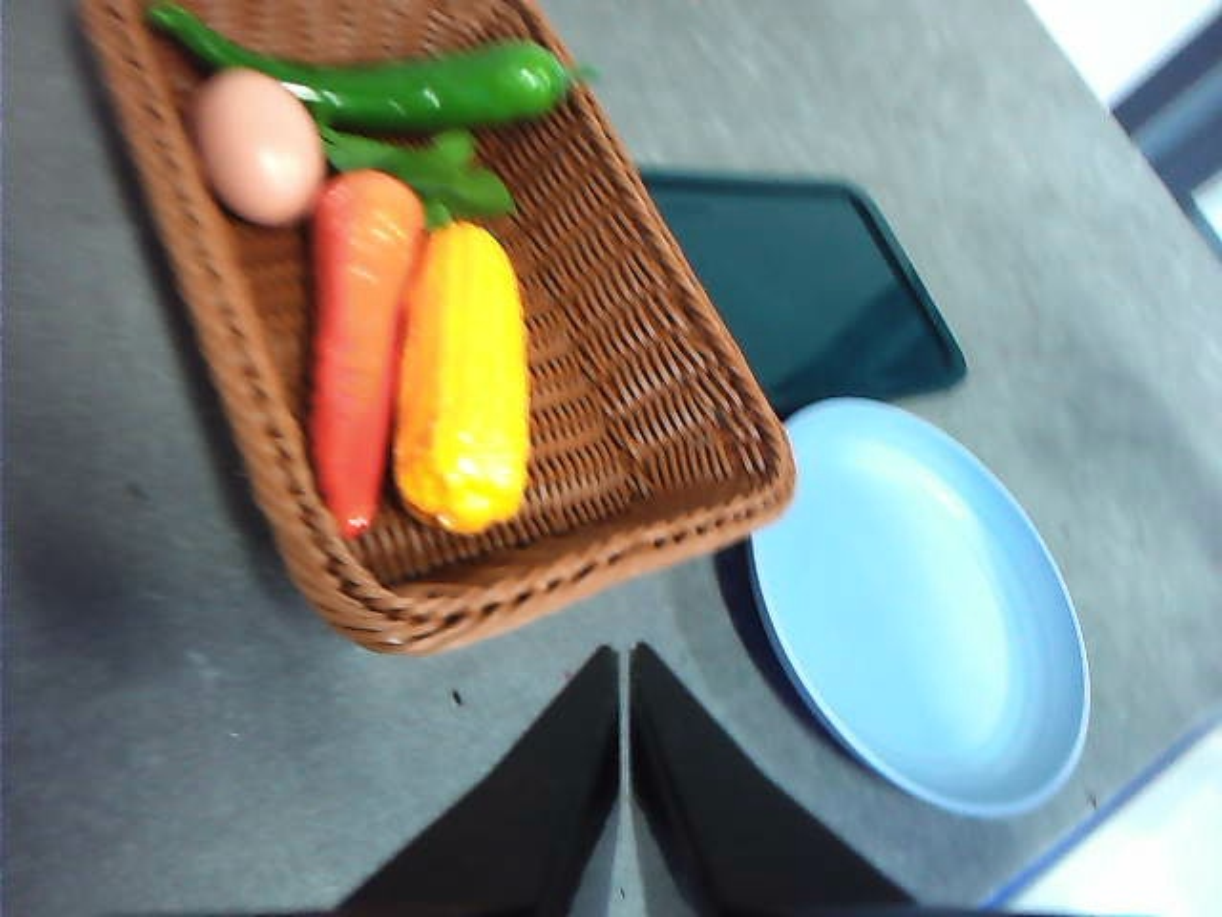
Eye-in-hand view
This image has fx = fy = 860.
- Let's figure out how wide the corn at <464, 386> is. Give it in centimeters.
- 4.4 cm or so.
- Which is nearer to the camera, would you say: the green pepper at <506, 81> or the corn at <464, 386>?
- The corn sits closer.
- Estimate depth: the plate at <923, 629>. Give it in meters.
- It's about 0.425 m away.
